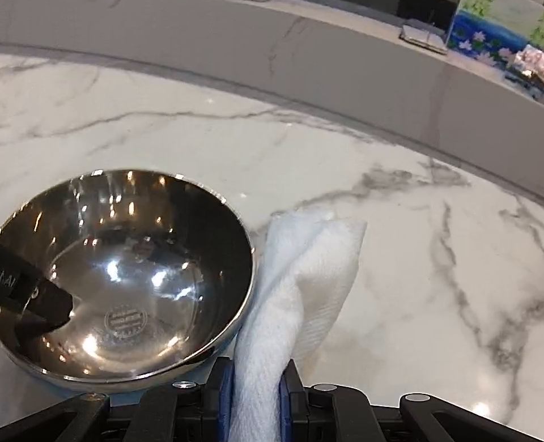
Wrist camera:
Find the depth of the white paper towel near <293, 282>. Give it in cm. Approximately 14.9 centimetres
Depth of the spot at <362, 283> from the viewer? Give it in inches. Approximately 11.4 inches
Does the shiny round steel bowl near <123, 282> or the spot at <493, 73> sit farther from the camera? The spot at <493, 73>
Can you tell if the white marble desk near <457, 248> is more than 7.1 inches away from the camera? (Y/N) Y
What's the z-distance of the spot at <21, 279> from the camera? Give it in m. Approximately 0.132 metres
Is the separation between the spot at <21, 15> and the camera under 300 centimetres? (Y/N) Y
